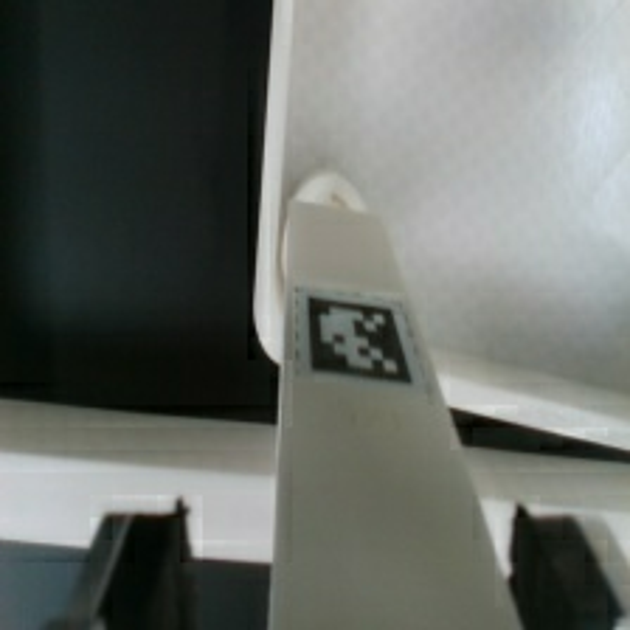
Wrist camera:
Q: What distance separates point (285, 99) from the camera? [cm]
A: ~15.9 centimeters
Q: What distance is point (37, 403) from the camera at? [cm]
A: ~19.2 centimeters
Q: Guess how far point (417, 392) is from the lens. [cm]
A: ~8.5 centimeters
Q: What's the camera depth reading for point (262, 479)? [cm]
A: ~17.3 centimeters
